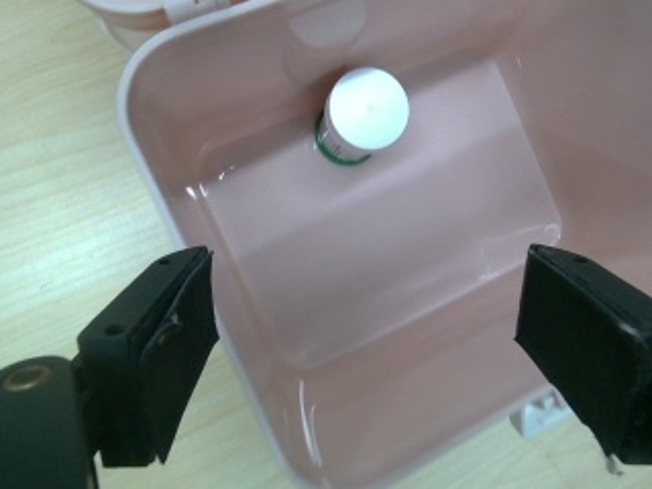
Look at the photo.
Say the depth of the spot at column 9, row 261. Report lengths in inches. 9.3 in
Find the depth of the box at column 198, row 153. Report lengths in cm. 25.3 cm
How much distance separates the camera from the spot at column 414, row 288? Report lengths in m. 0.277 m
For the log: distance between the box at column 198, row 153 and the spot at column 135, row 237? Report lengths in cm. 5.9 cm
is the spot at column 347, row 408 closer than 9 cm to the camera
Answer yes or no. no
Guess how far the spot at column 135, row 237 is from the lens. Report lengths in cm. 24.8 cm
